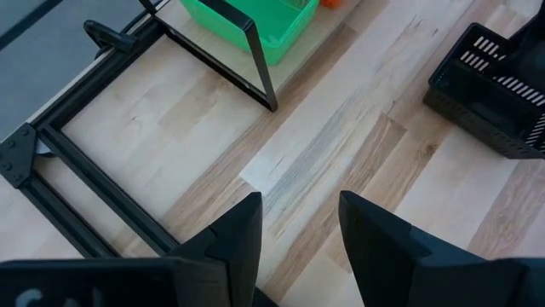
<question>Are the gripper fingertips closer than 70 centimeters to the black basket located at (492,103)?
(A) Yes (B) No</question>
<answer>(A) Yes</answer>
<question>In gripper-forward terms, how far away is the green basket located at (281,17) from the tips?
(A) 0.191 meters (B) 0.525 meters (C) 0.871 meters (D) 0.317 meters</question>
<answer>(D) 0.317 meters</answer>
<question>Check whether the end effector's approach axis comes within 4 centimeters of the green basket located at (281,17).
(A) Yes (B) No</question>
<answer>(B) No</answer>
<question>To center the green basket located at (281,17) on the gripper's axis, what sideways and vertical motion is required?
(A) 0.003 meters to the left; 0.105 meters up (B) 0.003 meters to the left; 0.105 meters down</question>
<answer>(A) 0.003 meters to the left; 0.105 meters up</answer>
